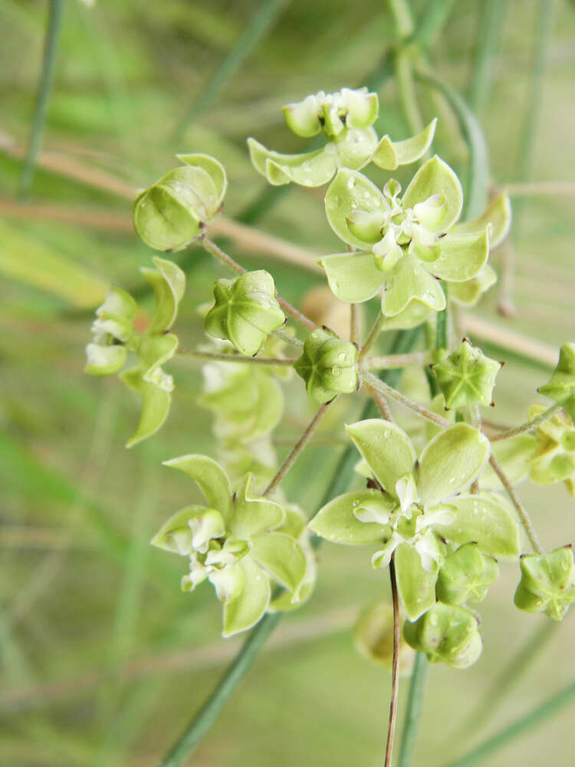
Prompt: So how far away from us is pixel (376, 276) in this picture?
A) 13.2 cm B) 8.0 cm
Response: B

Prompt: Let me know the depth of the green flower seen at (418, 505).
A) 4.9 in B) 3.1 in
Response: B

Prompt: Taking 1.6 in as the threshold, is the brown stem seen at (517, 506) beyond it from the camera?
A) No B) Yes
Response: B

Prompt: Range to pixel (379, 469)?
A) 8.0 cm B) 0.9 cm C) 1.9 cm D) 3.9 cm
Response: A

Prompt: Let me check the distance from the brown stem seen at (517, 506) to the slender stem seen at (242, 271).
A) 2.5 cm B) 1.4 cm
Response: A

